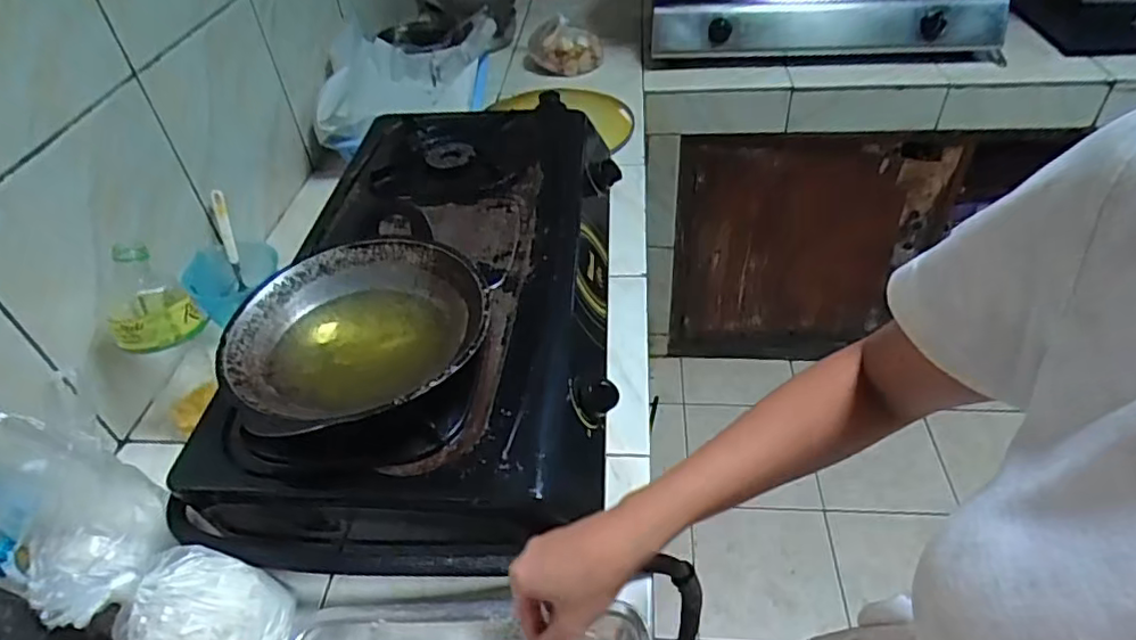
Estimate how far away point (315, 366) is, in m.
0.585
